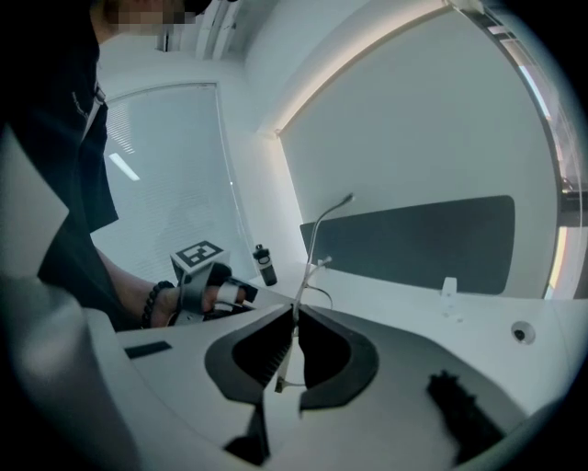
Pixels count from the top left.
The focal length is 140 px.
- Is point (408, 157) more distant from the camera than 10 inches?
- yes
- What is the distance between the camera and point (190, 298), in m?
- I'd estimate 0.116 meters.
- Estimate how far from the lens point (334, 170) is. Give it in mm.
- 690 millimeters.
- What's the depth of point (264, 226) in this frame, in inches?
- 36.7 inches, roughly.
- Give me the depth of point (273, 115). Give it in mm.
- It's roughly 792 millimeters from the lens.
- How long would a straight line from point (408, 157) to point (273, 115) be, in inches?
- Best guess: 34.8 inches.
